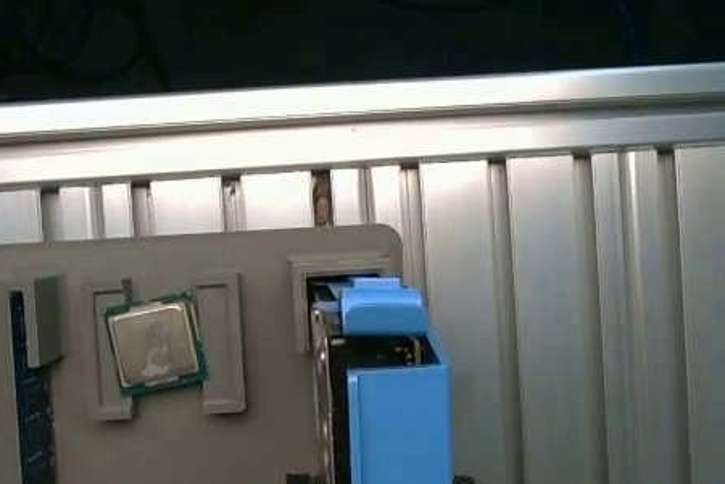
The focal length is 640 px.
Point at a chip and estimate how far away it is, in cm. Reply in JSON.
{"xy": [155, 339], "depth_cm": 26.2}
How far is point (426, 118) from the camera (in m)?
0.288
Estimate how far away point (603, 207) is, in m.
0.292
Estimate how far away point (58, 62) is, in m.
1.069
